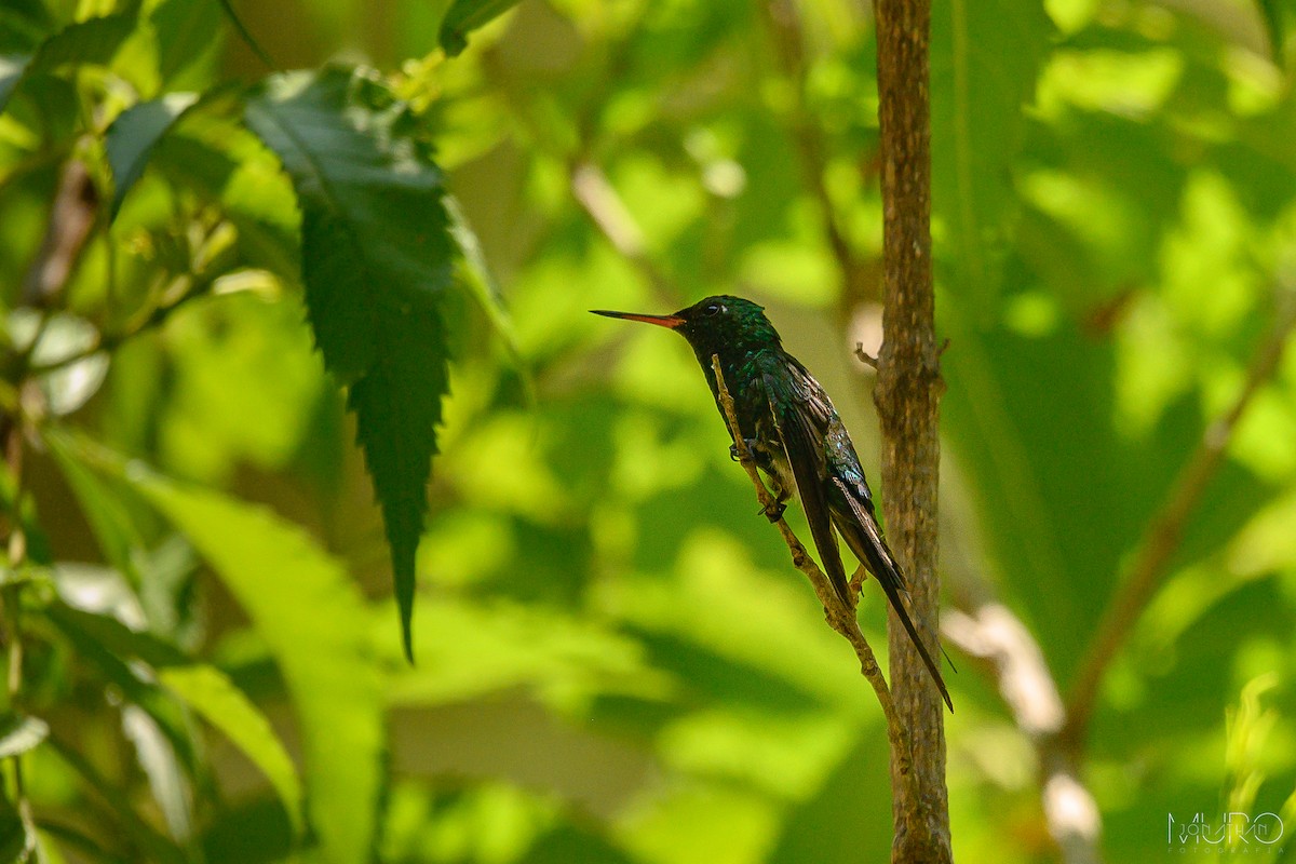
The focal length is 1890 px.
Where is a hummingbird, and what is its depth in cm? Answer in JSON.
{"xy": [792, 440], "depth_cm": 33.8}
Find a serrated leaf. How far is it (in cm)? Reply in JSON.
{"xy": [369, 277], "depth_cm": 38.4}
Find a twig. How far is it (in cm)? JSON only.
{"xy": [817, 579], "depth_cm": 29.4}
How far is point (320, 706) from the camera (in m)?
0.51
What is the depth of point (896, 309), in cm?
31.9
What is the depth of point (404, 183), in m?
0.40
